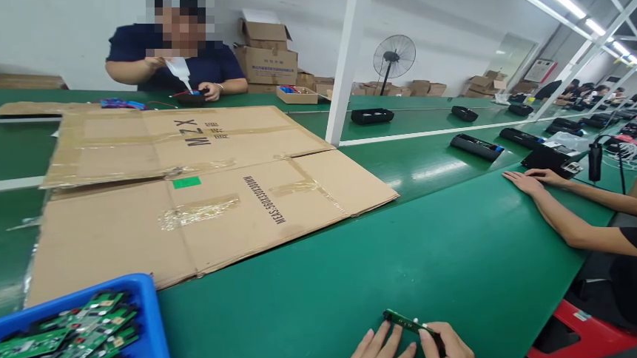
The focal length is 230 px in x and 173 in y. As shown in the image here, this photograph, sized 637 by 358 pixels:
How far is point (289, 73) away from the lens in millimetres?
2888

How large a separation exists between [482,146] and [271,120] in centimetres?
96.4

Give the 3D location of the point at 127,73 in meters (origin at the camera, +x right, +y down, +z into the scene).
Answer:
(-0.742, -0.567, 1.107)

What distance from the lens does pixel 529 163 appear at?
0.892m

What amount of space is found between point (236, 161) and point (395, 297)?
0.592 metres

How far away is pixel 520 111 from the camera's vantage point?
6.041 ft

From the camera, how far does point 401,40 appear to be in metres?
2.707

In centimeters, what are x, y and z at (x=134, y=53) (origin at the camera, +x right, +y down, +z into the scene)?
(-74.0, -69.6, 113.0)

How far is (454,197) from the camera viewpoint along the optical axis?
67.3 cm

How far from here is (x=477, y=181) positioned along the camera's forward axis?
78.3cm

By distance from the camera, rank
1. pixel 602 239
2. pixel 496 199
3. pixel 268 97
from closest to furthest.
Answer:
1. pixel 602 239
2. pixel 496 199
3. pixel 268 97

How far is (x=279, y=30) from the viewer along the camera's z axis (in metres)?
2.471

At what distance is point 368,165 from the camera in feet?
2.534

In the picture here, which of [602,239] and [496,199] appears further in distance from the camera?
[496,199]

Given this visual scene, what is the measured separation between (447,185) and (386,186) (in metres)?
0.261

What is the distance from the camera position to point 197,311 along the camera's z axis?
404 millimetres

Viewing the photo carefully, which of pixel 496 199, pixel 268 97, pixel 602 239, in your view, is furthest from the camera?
pixel 268 97

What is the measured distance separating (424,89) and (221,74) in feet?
14.085

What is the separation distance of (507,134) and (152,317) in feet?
5.793

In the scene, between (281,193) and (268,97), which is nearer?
(281,193)

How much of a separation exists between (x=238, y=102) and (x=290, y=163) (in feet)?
2.421

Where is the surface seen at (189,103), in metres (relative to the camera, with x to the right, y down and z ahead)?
(-0.527, -0.430, 1.120)
